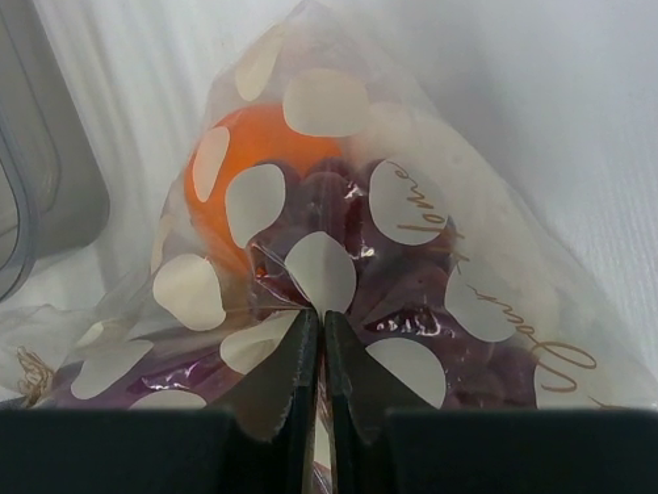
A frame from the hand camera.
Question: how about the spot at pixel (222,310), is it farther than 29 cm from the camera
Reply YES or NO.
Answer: NO

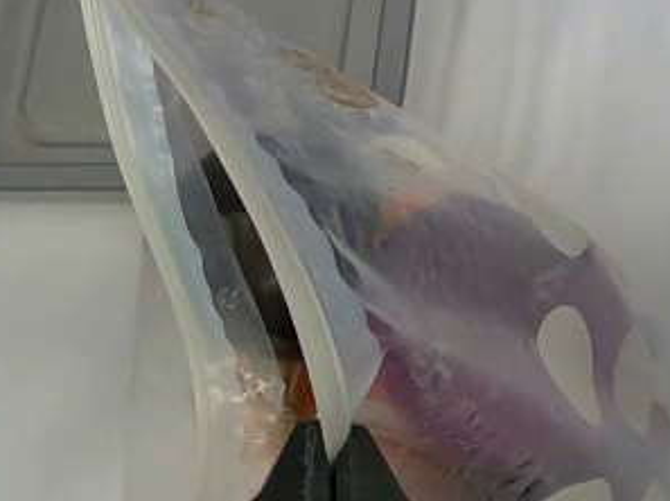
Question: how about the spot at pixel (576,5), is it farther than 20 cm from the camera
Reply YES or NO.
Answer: YES

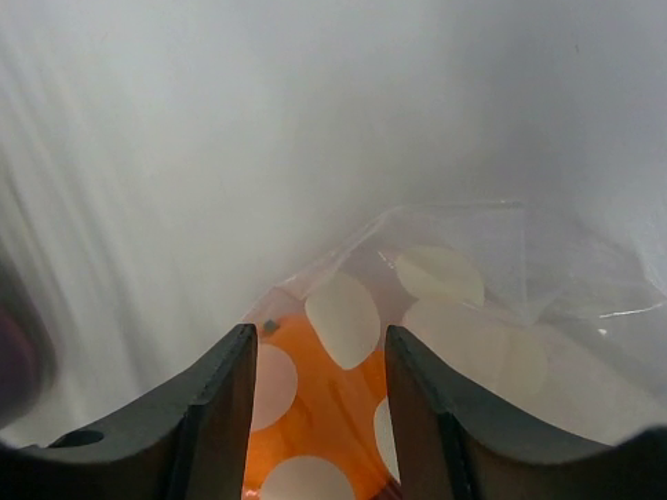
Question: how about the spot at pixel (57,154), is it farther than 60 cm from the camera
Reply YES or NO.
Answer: NO

